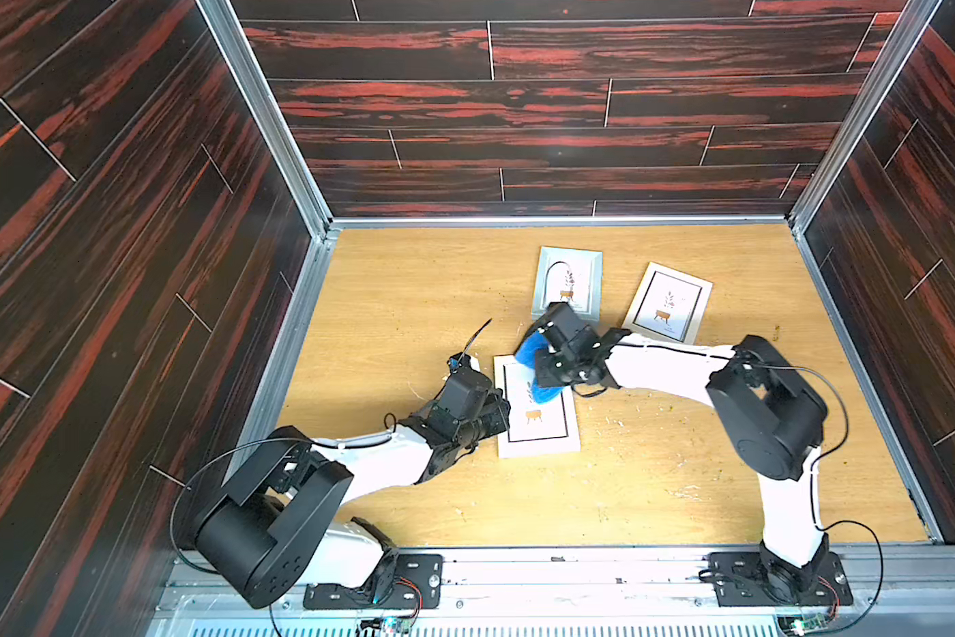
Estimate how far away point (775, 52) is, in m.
0.919
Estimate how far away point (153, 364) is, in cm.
72.6
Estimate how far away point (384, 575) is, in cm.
65.5
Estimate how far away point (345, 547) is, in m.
0.569
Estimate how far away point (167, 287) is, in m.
0.758
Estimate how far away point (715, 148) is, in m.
1.096
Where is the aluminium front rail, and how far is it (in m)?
(513, 591), 0.751 m
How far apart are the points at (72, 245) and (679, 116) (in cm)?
99.3
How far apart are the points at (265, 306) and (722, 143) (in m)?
1.027
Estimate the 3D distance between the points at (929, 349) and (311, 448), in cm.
95.6
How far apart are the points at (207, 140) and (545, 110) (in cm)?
60.6
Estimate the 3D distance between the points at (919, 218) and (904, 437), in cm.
39.9
